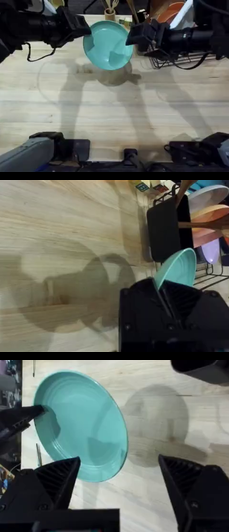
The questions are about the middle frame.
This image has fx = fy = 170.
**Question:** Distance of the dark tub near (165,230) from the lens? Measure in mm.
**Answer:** roughly 412 mm

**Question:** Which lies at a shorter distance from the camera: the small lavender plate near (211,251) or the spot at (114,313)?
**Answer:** the spot at (114,313)

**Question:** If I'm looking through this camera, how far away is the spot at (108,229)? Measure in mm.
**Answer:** roughly 421 mm

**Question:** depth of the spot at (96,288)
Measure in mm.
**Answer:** roughly 387 mm

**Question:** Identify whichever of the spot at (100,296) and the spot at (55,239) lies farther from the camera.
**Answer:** the spot at (100,296)

